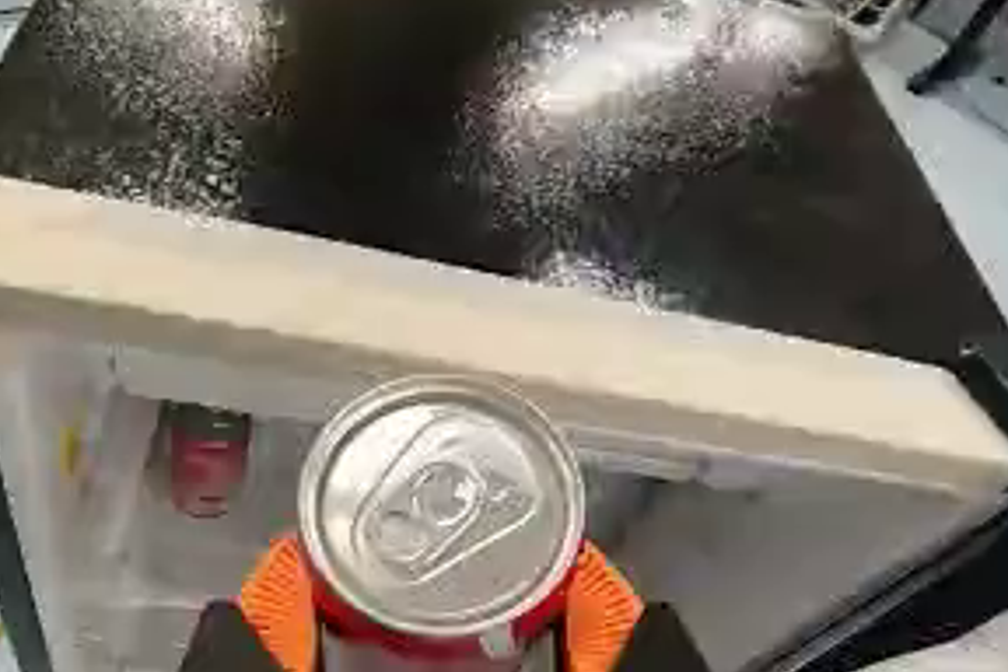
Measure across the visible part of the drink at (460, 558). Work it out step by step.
Real size ≈ 5.7 cm
Edge pixels: (309, 558), (575, 558)
Apparent size = 575 - 309 = 266 px
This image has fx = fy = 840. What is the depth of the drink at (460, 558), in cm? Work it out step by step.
Distance = focal length * real size / apparent size = 840 * 5.7 / 266 = 18.0 cm
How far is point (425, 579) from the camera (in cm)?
18.1
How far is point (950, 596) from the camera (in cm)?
39.0
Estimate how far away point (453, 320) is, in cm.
30.3
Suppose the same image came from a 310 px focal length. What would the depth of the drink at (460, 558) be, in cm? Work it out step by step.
Distance = focal length * real size / apparent size = 310 * 5.7 / 266 = 6.6 cm
